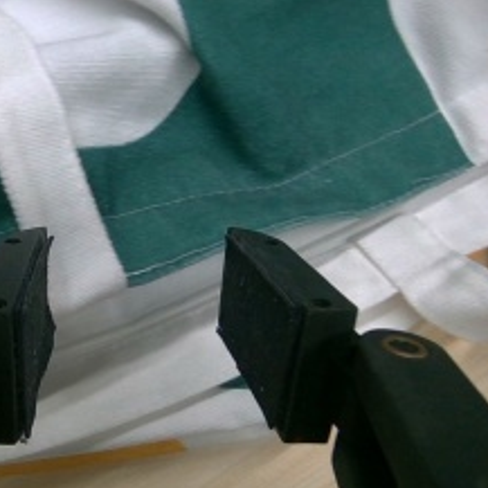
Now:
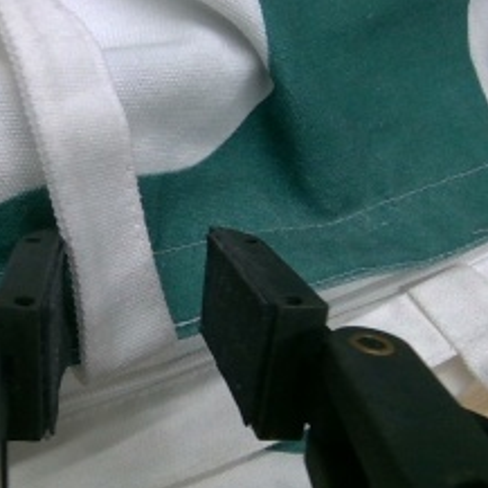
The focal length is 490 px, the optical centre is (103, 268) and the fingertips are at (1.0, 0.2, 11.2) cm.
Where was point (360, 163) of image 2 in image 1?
[298, 127]
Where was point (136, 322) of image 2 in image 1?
[87, 276]
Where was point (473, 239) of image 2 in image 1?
[412, 187]
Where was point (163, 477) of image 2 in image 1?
[135, 417]
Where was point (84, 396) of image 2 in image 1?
[59, 353]
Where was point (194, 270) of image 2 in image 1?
[147, 231]
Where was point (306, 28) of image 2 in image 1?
[225, 10]
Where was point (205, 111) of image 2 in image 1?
[140, 90]
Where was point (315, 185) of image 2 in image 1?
[256, 150]
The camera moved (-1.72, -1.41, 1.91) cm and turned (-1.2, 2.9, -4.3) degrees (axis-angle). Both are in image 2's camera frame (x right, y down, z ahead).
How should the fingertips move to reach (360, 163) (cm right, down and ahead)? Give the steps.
Same point in image 1: (298, 127)
Lens distortion: small
With the camera's turn undone = (298, 127) rotated by (1.2, -2.9, 4.3) degrees = (281, 133)
Disparity in x = 281 - 360 = -79 px
Pixels from centre = 281 - 103 = 178 px
Depth = (focal length × move right - pixels from centre × move ahead) / disparity = (490 × (-1.72) - 178 × 1.91) / (-79) = (-842.8 - 339.98) / (-79) = -1182.78 / (-79) = 15.0 cm
Right of the camera = (x - centre x) × depth / focal length = (360 - 103) × 15.0 / 490 = 7.9 cm
Down from the camera = (y - centre y) × depth / focal length = (163 - 268) × 15.0 / 490 = -3.2 cm
From the fingertips = (right, down, depth) - fingertips = (7.9, -3.2, 15.0) - (1.0, 0.2, 11.2) = (6.9, -3.4, 3.8) cm
Between the fingers? no
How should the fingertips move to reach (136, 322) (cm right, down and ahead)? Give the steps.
Same point in image 1: (87, 276)
Lens distortion: small
With the camera's turn undone = (87, 276) rotated by (1.2, -2.9, 4.3) degrees = (62, 264)
Disparity in x = 62 - 136 = -74 px
Pixels from centre = 62 - 103 = -41 px
Depth = (focal length × move right - pixels from centre × move ahead) / disparity = (490 × (-1.72) - (-41) × 1.91) / (-74) = (-842.8 - (-78.31)) / (-74) = -764.49 / (-74) = 10.3 cm
Right of the camera = (x - centre x) × depth / focal length = (136 - 103) × 10.3 / 490 = 0.7 cm
Down from the camera = (y - centre y) × depth / focal length = (322 - 268) × 10.3 / 490 = 1.1 cm
From the fingertips = (right, down, depth) - fingertips = (0.7, 1.1, 10.3) - (1.0, 0.2, 11.2) = (-0.3, 0.9, -0.9) cm
Between the fingers? yes
